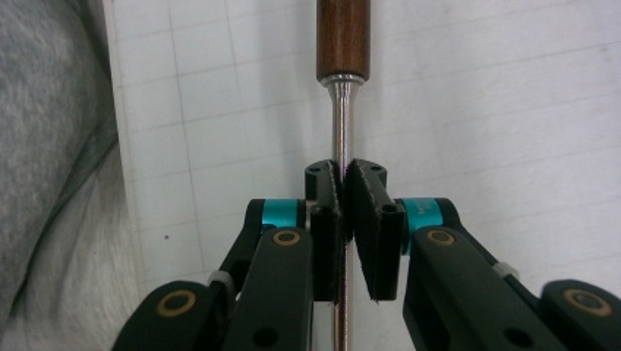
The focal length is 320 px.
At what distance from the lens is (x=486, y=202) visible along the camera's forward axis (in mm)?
117

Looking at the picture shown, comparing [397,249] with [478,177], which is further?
[478,177]

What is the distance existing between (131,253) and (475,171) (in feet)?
0.594

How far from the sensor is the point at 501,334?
0.148ft

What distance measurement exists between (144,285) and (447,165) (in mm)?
124

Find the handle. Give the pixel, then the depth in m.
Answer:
[343, 37], 0.090 m

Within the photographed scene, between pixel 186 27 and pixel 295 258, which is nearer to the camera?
pixel 295 258

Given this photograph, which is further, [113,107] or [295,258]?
[113,107]

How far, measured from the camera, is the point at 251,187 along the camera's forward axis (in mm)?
123

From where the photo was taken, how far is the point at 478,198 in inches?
4.63

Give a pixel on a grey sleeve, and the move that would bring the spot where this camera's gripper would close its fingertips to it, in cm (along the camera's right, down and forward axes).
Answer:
(44, 110), offset (-13.2, -3.7, 3.4)

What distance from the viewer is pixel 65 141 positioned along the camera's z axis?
152 mm

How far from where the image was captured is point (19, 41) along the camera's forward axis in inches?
5.73

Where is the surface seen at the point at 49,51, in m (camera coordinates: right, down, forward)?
(-0.123, -0.058, 0.149)

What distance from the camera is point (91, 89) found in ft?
0.542

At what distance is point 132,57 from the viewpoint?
0.130m

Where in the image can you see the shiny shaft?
(340, 120)

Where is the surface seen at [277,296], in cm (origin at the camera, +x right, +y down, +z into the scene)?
(-0.5, 2.0, 5.2)

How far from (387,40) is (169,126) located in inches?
3.67

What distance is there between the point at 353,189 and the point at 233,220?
0.052 metres
